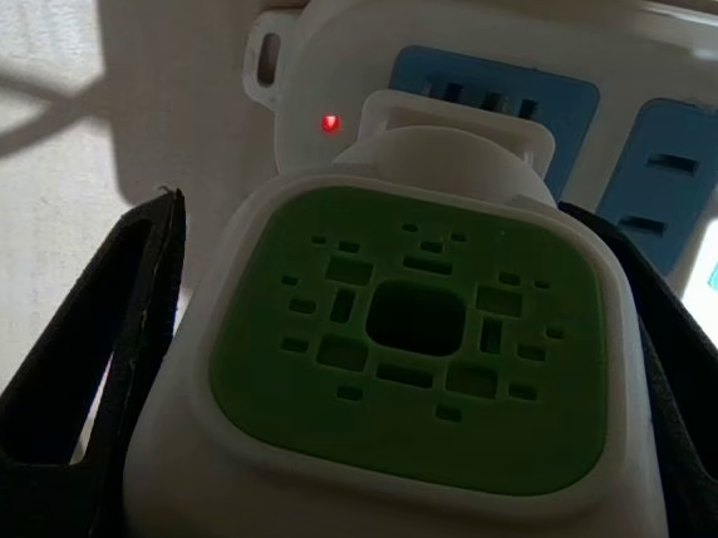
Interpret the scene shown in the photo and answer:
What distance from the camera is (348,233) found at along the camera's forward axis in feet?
0.318

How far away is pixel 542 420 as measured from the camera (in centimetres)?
8.3

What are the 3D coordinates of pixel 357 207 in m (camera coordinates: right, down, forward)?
(-0.001, -0.007, 0.100)

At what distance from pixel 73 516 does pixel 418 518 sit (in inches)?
1.31

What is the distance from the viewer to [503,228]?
10.0 cm

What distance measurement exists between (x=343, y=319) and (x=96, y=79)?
0.407ft

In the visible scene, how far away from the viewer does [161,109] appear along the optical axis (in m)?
0.190

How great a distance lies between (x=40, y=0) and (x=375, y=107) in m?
0.084

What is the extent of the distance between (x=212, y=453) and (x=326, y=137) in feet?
0.306

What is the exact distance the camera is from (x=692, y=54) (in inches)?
5.95

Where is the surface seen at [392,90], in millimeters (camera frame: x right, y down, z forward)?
(6, -32, 150)

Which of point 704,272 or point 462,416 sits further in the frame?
point 704,272

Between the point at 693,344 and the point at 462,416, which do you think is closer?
the point at 462,416

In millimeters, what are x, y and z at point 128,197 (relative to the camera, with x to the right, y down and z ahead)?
(-59, -18, 204)

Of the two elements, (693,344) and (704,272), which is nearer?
(693,344)

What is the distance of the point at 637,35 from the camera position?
151 millimetres

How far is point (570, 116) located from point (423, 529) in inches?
3.95

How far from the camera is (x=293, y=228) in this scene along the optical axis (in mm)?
97

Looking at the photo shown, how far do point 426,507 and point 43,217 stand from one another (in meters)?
0.163

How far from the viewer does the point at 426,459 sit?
7.9 cm

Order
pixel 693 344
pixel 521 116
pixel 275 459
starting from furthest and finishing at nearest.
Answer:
pixel 521 116, pixel 693 344, pixel 275 459

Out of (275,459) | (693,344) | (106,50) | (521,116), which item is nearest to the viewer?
(275,459)

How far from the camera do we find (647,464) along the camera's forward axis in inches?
3.35
